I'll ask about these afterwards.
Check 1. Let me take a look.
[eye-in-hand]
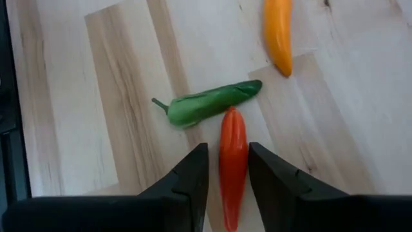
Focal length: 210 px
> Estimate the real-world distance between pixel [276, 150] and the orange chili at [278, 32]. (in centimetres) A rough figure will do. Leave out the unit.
6
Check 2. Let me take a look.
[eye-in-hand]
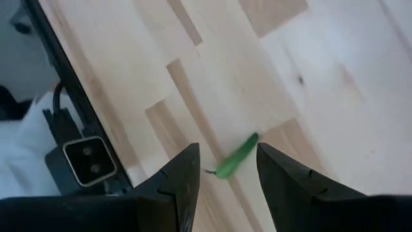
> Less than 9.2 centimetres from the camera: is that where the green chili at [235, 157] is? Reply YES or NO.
NO
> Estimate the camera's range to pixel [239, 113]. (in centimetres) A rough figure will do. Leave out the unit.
19
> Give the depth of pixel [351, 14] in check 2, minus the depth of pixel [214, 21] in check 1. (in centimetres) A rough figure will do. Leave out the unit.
4
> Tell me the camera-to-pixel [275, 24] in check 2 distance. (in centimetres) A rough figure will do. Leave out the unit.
17
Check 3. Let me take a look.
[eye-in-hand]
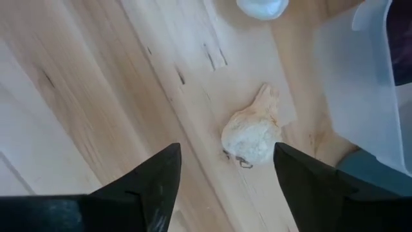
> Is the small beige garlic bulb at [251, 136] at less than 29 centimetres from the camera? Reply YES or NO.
YES
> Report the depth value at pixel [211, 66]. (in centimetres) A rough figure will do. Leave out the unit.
16
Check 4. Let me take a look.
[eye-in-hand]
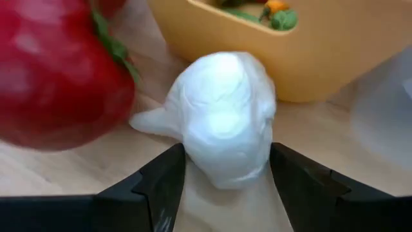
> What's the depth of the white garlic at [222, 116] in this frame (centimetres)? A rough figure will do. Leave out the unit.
8
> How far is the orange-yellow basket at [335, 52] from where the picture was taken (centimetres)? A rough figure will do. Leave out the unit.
8
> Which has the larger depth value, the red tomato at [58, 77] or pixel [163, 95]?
pixel [163, 95]
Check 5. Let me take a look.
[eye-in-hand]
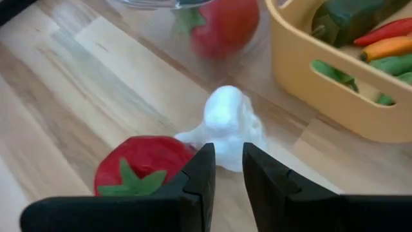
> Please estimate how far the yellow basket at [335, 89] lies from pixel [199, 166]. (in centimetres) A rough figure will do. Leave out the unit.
10
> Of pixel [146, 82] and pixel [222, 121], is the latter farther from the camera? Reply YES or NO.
NO
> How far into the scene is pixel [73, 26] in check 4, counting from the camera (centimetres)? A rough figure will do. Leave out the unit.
6
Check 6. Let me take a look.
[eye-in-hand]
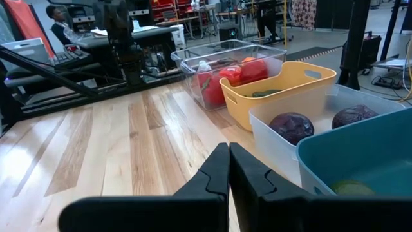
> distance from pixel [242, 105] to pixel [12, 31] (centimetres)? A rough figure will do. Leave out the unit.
431
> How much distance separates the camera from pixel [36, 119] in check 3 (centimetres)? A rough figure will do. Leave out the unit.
15
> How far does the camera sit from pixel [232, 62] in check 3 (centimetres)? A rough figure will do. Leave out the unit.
17
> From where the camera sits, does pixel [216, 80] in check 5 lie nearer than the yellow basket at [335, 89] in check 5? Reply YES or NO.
NO
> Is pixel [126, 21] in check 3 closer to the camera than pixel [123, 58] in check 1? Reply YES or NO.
NO
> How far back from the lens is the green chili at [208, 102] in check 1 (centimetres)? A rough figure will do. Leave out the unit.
10
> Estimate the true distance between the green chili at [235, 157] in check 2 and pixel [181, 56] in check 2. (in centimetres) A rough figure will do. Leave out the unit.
11
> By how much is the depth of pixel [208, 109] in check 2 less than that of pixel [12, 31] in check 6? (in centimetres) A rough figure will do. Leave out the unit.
293
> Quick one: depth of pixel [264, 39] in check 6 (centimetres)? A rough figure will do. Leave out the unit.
527
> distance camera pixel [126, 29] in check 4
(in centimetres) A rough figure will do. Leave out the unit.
16
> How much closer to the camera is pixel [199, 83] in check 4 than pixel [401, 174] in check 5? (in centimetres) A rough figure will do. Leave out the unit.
6
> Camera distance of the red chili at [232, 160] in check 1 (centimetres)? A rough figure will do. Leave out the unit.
10
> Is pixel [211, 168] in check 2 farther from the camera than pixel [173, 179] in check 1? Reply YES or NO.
YES
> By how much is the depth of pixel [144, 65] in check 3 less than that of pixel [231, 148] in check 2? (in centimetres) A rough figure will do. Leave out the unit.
4
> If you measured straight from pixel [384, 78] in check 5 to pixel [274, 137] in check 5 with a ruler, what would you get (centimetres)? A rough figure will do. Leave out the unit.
9
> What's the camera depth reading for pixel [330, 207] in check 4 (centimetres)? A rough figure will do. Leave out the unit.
6
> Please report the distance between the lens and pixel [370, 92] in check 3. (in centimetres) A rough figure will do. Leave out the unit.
14
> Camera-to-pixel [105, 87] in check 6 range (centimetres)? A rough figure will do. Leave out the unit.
71
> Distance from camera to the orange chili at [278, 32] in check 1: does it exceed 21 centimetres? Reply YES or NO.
NO
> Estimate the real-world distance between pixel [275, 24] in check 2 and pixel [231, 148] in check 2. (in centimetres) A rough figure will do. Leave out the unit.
11
